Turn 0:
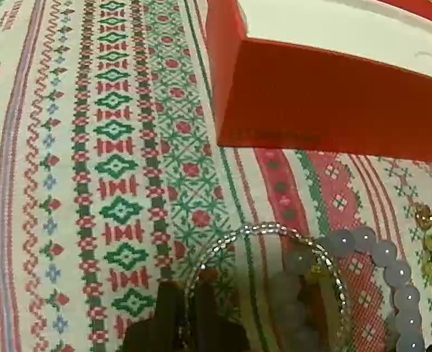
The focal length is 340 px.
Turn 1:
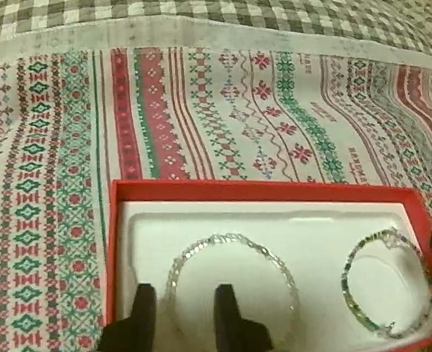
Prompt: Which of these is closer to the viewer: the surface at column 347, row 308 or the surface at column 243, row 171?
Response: The surface at column 347, row 308.

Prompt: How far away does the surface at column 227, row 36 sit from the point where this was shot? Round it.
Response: ~30 cm.

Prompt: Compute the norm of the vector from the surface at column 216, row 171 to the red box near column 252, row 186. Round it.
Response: ~7 cm.

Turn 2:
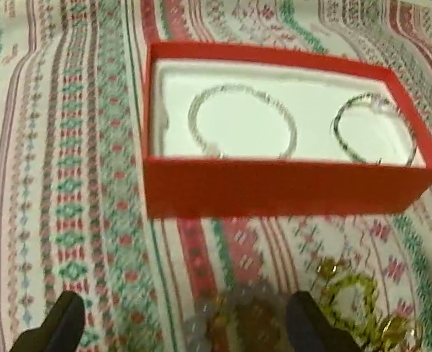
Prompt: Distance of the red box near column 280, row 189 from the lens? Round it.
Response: ~18 cm.

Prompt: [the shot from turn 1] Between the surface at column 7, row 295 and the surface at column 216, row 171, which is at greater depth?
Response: The surface at column 216, row 171.

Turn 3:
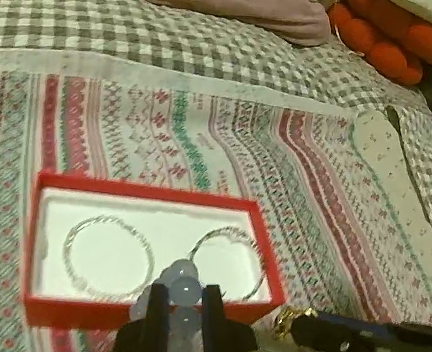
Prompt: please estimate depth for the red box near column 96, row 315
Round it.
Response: ~19 cm.

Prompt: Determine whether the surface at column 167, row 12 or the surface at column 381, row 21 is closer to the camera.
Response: The surface at column 167, row 12.

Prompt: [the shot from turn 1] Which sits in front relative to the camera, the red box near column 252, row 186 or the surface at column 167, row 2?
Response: The red box near column 252, row 186.

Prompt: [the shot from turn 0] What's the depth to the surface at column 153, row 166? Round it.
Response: ~13 cm.

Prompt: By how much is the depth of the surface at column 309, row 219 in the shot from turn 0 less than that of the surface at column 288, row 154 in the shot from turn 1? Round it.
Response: 11 cm.

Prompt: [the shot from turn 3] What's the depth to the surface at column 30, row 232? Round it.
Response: ~18 cm.

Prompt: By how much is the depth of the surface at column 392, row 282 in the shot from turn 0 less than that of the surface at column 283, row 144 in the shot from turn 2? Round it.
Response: 6 cm.

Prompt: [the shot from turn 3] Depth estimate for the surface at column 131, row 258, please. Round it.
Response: ~23 cm.

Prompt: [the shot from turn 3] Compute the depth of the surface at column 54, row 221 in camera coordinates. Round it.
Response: ~21 cm.

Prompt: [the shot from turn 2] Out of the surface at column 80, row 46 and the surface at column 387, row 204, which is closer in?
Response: The surface at column 387, row 204.

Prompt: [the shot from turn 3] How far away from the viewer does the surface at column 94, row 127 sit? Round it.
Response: ~35 cm.

